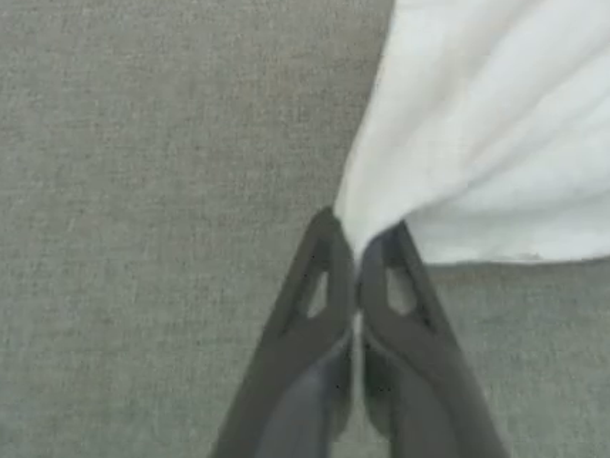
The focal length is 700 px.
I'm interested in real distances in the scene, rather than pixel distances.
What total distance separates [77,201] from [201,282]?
0.147 ft

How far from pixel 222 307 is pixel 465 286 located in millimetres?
62

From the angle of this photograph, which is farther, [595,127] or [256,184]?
[256,184]

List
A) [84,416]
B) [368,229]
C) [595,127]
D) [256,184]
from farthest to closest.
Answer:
[256,184] > [84,416] > [595,127] > [368,229]

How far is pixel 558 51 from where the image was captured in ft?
0.47

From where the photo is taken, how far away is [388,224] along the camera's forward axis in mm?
103

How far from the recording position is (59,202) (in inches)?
7.74

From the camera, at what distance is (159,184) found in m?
0.20

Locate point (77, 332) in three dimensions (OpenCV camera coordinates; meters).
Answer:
(-0.058, 0.026, 0.180)

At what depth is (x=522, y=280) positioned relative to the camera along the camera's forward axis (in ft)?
0.57

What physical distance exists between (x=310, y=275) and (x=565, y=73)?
0.08 metres

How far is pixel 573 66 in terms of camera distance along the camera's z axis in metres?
0.14

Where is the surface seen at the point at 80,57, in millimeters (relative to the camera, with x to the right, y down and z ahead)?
(-72, -55, 220)

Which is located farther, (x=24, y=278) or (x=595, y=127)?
(x=24, y=278)

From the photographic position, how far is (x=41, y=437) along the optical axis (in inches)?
6.71

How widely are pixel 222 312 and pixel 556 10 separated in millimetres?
107

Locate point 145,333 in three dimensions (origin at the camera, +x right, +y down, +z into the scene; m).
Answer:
(-0.040, 0.026, 0.178)

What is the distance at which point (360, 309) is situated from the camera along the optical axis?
0.288 feet

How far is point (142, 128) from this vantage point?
0.20 metres

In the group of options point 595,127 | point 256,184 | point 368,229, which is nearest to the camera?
point 368,229

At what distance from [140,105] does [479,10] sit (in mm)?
106

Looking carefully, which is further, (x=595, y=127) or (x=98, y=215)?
(x=98, y=215)

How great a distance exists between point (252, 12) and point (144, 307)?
10.4 cm
